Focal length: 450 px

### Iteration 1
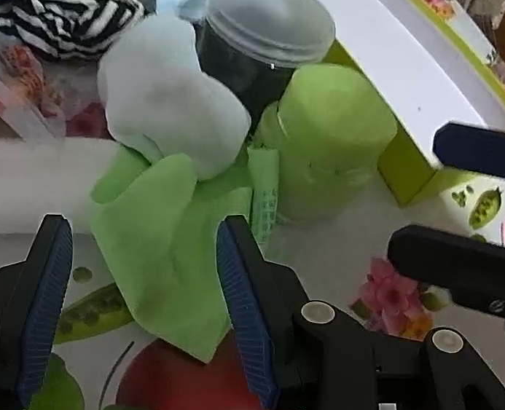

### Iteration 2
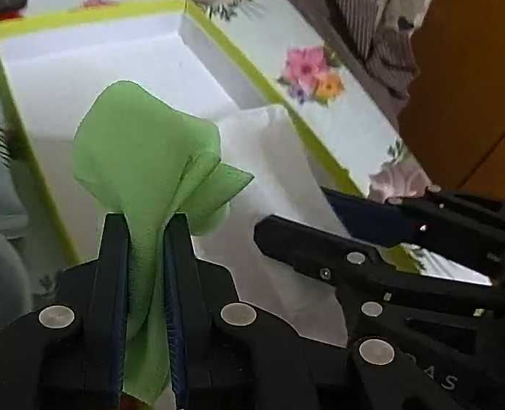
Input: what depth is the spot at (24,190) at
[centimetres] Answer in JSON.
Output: {"answer_cm": 21.4}
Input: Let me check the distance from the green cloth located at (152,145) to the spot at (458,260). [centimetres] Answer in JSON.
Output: {"answer_cm": 14.9}
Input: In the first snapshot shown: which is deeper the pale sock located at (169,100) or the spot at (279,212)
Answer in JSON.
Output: {"answer": "spot at (279,212)"}
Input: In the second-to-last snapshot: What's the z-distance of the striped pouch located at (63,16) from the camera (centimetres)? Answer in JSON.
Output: {"answer_cm": 20.3}
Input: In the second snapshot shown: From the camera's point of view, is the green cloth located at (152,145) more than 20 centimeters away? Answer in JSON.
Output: {"answer": false}
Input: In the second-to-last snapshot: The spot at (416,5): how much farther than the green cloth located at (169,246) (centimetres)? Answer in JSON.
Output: {"answer_cm": 20.7}
